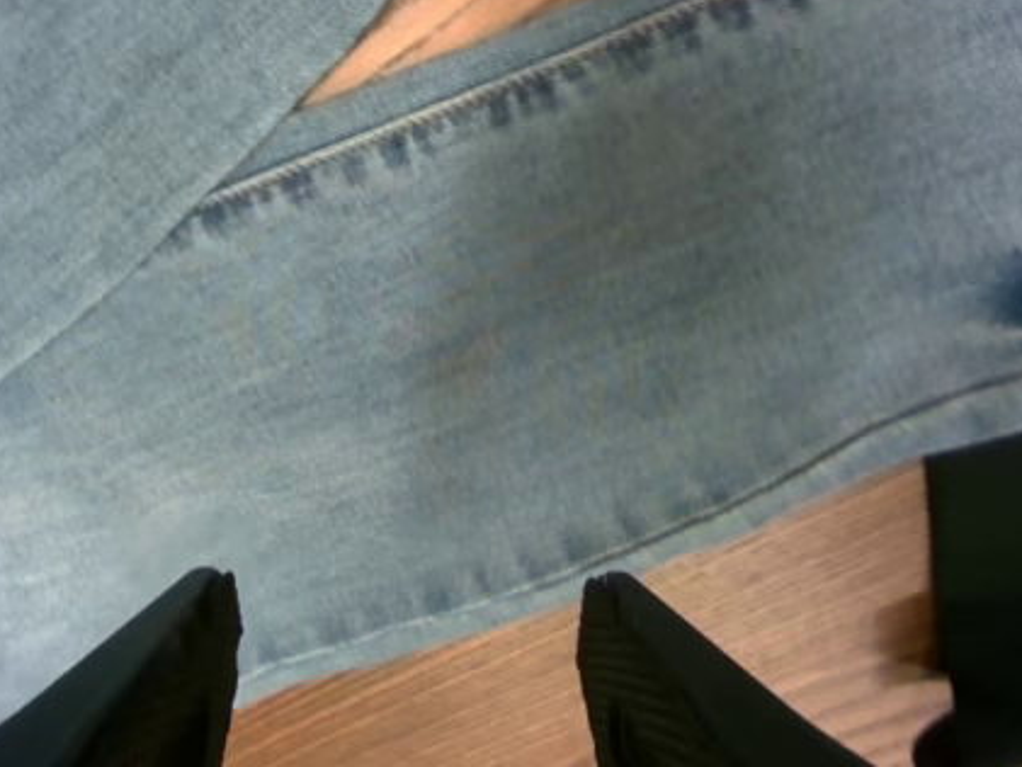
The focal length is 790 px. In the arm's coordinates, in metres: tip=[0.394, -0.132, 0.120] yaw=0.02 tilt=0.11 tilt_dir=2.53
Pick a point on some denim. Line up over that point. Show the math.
Denim: pixel (729, 246)
Spot straight below the gripper: (452, 290)
Offset right in the picture ≈ 0.070 m
Offset up in the picture ≈ 0.015 m
Picture right, in the arm's axes = (cos(yaw), sin(yaw)) = (cos(0.02), sin(0.02)) = (1.000, 0.020)
Picture up, in the arm's axes = (-sin(yaw), cos(yaw)) = (-0.020, 1.000)
Move = offset right × picture right + offset up × picture up = 0.070 × (1.000, 0.020) + 0.015 × (-0.020, 1.000) = (0.070, 0.016) m
Target = tip + move = (0.394, -0.132) + (0.070, 0.016) = (0.464, -0.116) m
Distance to move = √(0.070² + 0.016²) = 0.072 m
Already lined up (within 0.02 m)? 0.072 ≥ 0.02, so no
